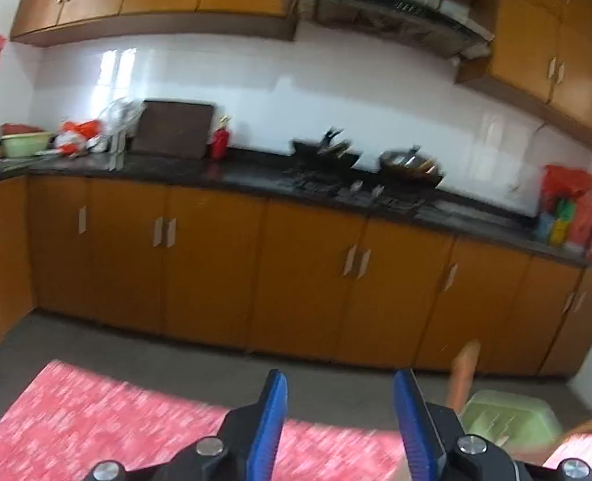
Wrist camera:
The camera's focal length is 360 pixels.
- the spot at pixel (411, 212) depth estimate: 1.3 meters.
- lens-to-spot at pixel (302, 107) distance: 1.7 meters.
- depth reading for the spot at pixel (568, 83): 1.3 meters.
- est. distance the spot at pixel (365, 118) to the spot at pixel (229, 47): 0.8 meters.
- the spot at pixel (365, 118) z-depth: 1.7 meters.
